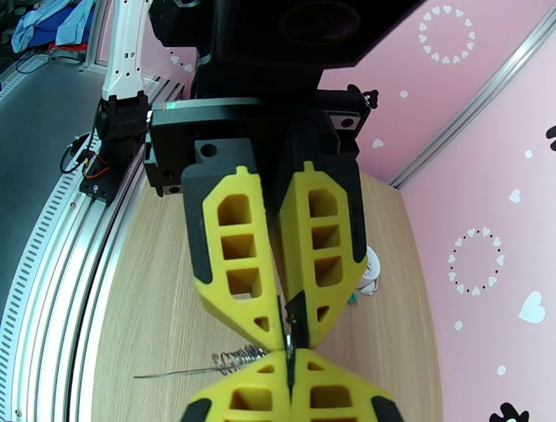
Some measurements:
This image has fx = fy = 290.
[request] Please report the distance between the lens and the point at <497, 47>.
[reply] about 0.548 meters
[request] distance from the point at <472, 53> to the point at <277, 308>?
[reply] about 0.871 meters
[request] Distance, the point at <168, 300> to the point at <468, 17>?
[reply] about 0.931 meters
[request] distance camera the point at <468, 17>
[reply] about 0.499 meters
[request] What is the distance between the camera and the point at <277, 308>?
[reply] about 0.094 meters
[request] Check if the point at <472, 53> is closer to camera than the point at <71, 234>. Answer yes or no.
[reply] no
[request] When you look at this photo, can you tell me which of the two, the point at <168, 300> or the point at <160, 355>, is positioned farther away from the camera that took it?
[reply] the point at <168, 300>
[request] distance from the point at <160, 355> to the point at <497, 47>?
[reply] about 1.067 meters
